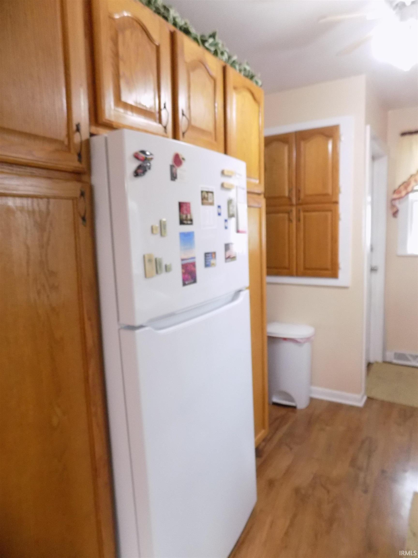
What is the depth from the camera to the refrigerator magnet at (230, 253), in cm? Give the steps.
Opposite edges: (230, 242), (230, 262)
Real size across the line of sight ≈ 7.8 cm
Apparent size = 262 - 242 = 20 px
Focal length ≈ 370 px
Distance from the camera = focal length * real size / apparent size = 370 * 7.8 / 20 = 144.3 cm
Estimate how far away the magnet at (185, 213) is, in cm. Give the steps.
Opposite edges: (185, 201), (186, 225)
Real size across the line of sight ≈ 7.7 cm
Apparent size = sqrt((186 - 185)^2 + (225 - 201)^2) = 24 px
Distance from the camera = focal length * real size / apparent size = 370 * 7.7 / 24 = 118.7 cm
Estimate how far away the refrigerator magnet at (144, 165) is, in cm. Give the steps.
Opposite edges: (142, 149), (142, 176)
Real size across the line of sight ≈ 7.7 cm
Apparent size = 176 - 149 = 27 px
Distance from the camera = focal length * real size / apparent size = 370 * 7.7 / 27 = 105.5 cm
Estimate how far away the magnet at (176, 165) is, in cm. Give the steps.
Opposite edges: (181, 155), (170, 179)
Real size across the line of sight ≈ 8.6 cm
Apparent size = sqrt((181 - 170)^2 + (179 - 155)^2) = 26 px
Distance from the camera = focal length * real size / apparent size = 370 * 8.6 / 26 = 122.4 cm
